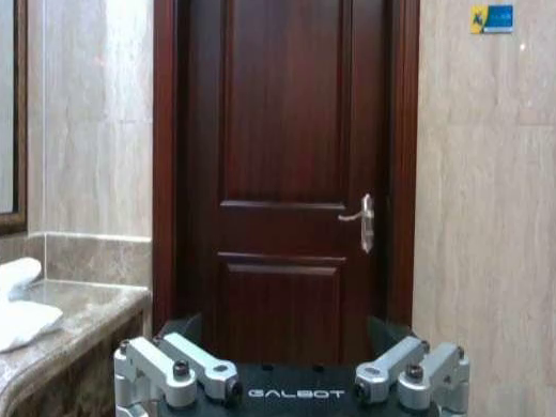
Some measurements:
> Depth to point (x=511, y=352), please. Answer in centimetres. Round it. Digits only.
107
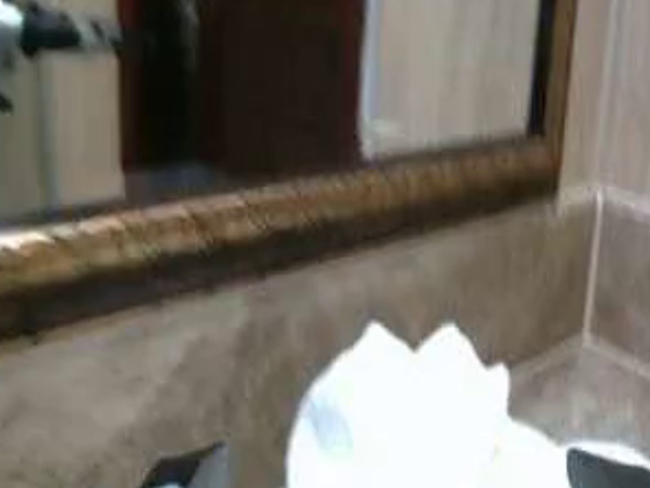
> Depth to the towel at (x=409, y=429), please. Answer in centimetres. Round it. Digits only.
36
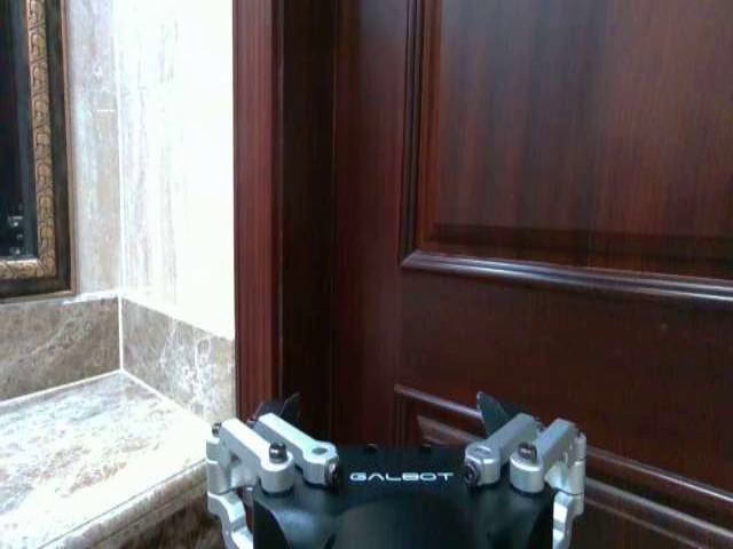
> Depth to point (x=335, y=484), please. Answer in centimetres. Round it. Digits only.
12
